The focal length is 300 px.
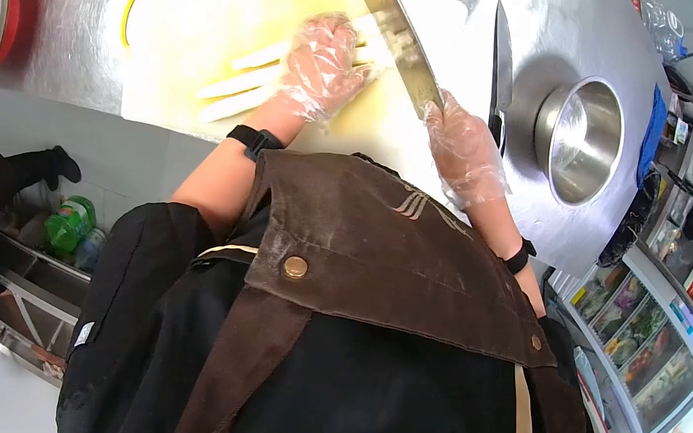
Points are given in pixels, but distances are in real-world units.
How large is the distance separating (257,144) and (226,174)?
0.050m

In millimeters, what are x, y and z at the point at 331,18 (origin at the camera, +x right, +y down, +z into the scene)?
(-11, -237, 304)

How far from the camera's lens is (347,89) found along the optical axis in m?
0.344

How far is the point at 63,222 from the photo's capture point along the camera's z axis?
1.008 meters

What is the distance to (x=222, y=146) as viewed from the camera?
11.71 inches

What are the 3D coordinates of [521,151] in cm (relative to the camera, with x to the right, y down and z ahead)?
(35.8, -12.8, 52.5)

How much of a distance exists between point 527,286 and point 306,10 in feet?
1.452

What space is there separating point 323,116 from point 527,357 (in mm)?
322

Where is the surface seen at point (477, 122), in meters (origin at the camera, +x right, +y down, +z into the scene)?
(0.135, -0.093, 0.276)

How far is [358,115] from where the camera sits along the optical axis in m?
0.434

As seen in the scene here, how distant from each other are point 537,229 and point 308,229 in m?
0.691

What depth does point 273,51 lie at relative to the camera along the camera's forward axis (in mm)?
347

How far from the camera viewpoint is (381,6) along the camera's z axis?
0.328 metres

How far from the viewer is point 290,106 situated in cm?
32.6

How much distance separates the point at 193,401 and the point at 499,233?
29.7 centimetres

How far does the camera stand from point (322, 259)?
0.549 feet

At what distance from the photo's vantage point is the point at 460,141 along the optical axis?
0.275 metres

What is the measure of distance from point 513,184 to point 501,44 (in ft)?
0.943
